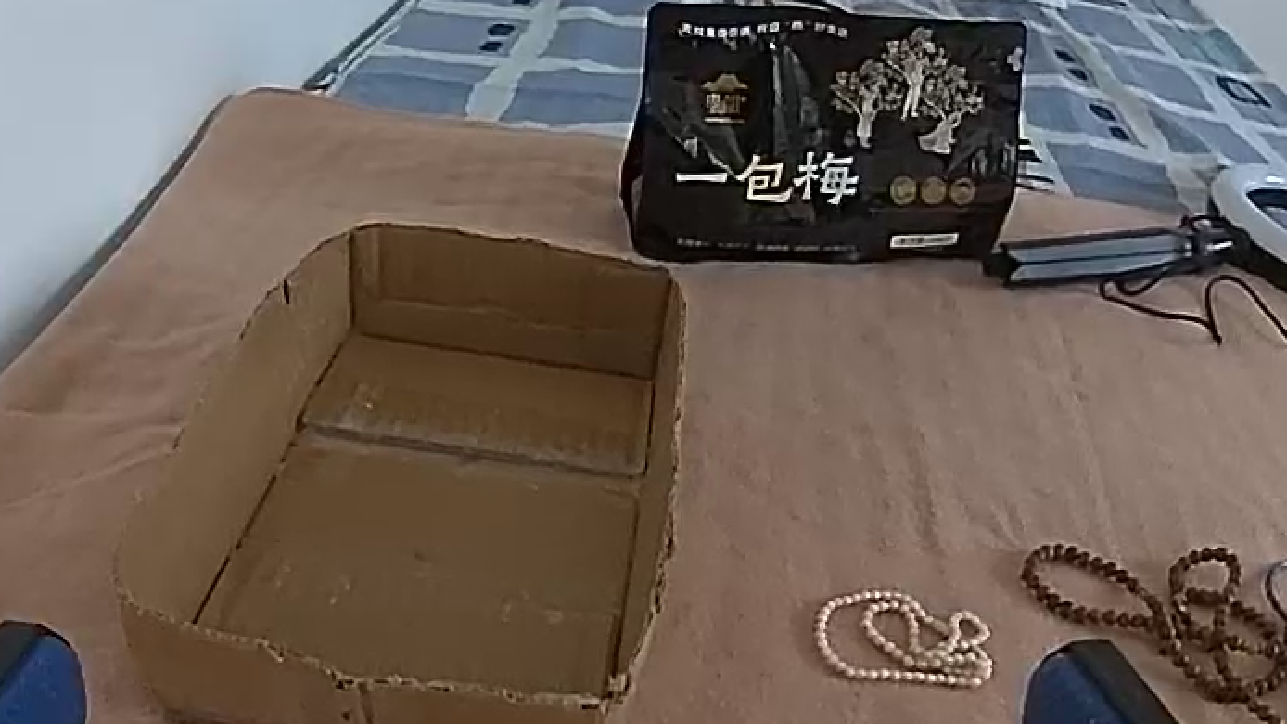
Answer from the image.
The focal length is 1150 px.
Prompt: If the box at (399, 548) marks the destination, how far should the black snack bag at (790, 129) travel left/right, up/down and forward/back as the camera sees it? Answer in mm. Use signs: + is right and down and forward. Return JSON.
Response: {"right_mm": -199, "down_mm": 199, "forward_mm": -195}

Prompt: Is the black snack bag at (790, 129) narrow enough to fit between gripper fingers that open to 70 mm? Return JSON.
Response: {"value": false}

